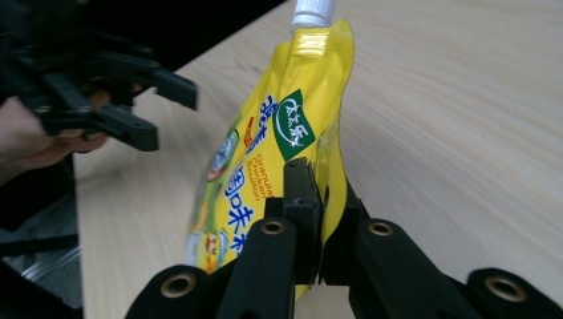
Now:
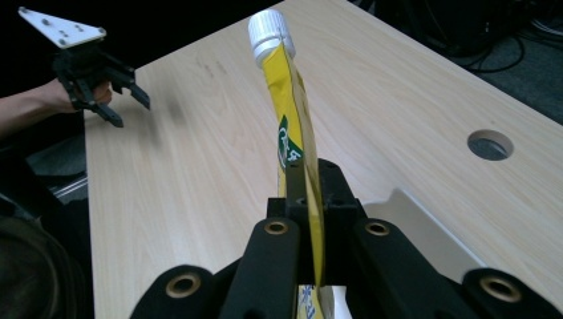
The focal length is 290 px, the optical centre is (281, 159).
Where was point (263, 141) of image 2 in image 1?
[425, 185]
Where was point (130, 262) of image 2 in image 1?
out of view
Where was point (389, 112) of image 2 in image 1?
out of view
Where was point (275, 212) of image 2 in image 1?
on the gripper
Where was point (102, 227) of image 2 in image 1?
out of view
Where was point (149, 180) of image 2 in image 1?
hidden
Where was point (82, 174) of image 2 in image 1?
hidden
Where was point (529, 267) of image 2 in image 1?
out of view
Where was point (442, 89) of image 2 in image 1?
out of view
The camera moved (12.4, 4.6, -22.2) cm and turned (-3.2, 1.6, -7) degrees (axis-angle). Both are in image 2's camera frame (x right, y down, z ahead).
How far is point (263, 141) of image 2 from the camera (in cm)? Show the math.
Match in image 1: (425, 185)
Lens distortion: small
Without the rotation = (425, 185) rotated by (3.2, -1.6, 7) degrees = (411, 185)
Parallax in x = 411 − 263 = 148 px
Pixels from centre = 411 − 281 = 130 px
Depth = (focal length × move right − pixels from centre × move ahead) ÷ parallax = (290 × 12.4 − 130 × (-22.2)) ÷ 148 = (3596 − (-2886)) ÷ 148 = 6482 ÷ 148 = 43.8 cm
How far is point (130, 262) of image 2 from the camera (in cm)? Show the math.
Match in image 1: out of view, so can't triangulate
Depth by eye ≈ 36.6 cm
